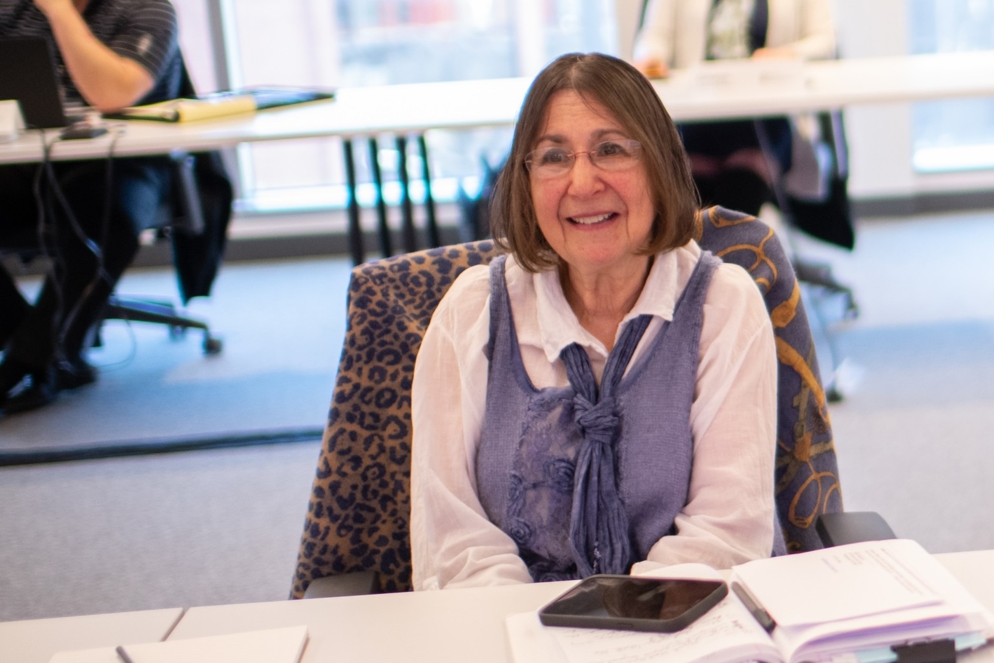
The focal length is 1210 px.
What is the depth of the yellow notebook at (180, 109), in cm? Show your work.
Edges: (105, 117), (254, 99)
True span across the view ≈ 39.4 cm
Span in the image = √((254 - 105)² + (117 - 99)²) = 150 px
Depth = focal length · true span / span in the image = 1210 · 39.4 / 150 = 317.8 cm
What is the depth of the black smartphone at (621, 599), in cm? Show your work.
Edges: (538, 614), (727, 587)
True span across the view ≈ 16.8 cm
Span in the image = √((727 - 538)² + (614 - 587)²) = 191 px
Depth = focal length · true span / span in the image = 1210 · 16.8 / 191 = 106.4 cm
